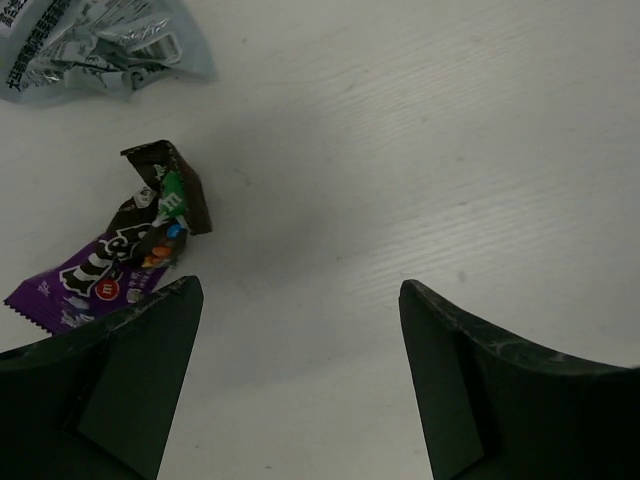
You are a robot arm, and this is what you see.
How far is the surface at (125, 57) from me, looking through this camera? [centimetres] Approximately 16.5 centimetres.
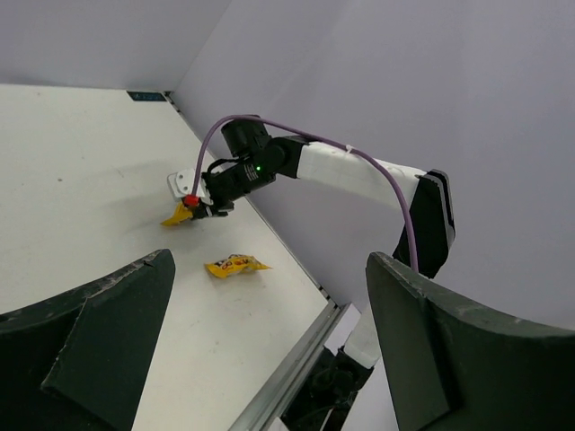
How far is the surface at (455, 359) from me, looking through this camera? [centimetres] Approximately 7.3 centimetres.
